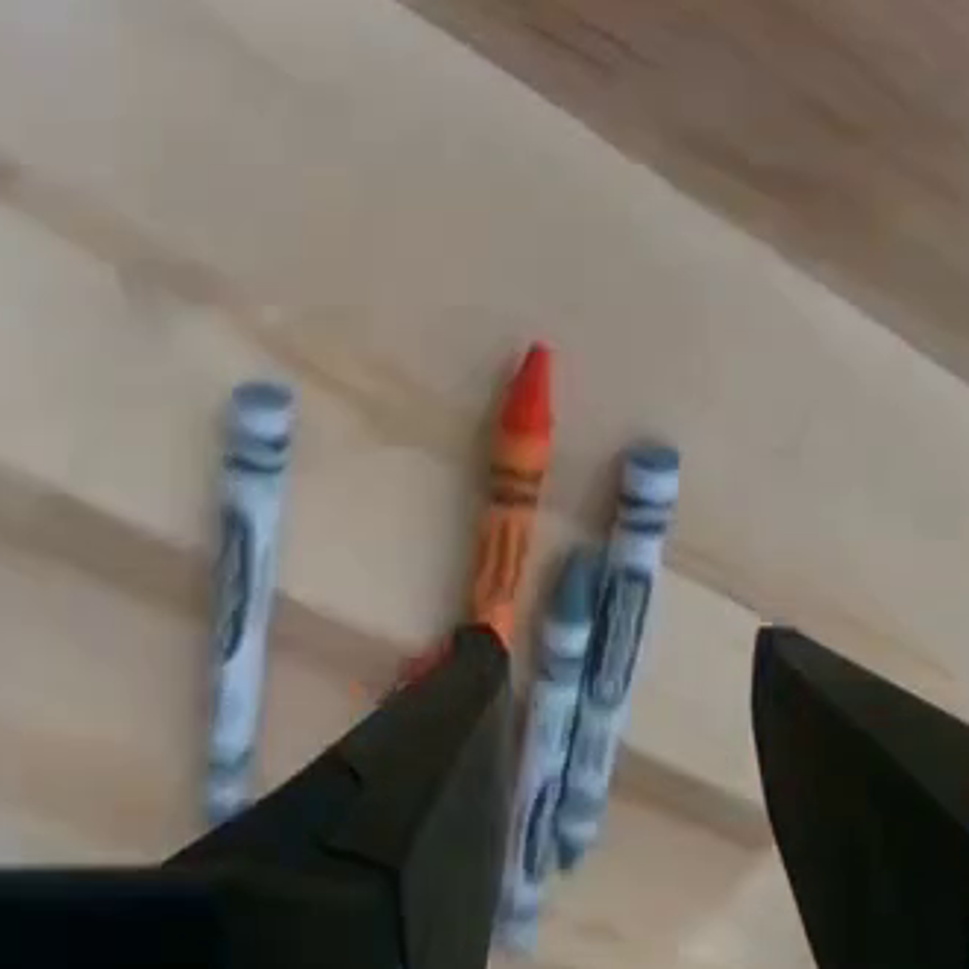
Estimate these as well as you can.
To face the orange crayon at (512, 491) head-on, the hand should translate 0.7 inches left and 0.2 inches up.
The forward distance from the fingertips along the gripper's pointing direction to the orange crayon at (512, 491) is 1.7 inches.
